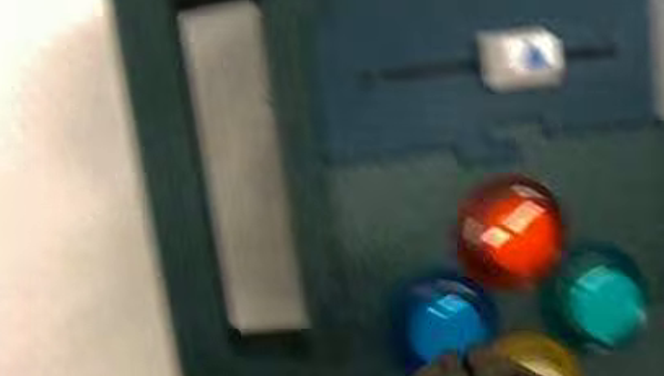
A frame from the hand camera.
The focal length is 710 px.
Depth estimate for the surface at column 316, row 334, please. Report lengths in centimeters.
Roughly 19.5 centimeters from the viewpoint.
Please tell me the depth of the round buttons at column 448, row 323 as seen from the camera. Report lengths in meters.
About 0.188 meters from the camera.
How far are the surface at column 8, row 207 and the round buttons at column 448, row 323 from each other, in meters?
Roughly 0.172 meters.
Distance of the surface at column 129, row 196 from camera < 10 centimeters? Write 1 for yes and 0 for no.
0
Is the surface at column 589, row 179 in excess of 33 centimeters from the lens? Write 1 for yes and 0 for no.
0
